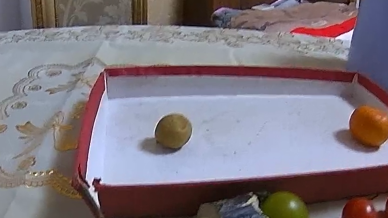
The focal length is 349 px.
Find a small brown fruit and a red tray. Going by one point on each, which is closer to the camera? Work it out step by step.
Small brown fruit: at (174, 132), depth ≈ 28.1 cm
Red tray: at (326, 184), depth ≈ 22.2 cm
Compare the depths: 22.2 < 28.1
Answer: red tray
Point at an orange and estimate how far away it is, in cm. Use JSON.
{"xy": [369, 125], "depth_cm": 28.8}
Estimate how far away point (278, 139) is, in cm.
31.0
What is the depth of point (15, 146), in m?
0.294
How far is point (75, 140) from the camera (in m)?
0.299
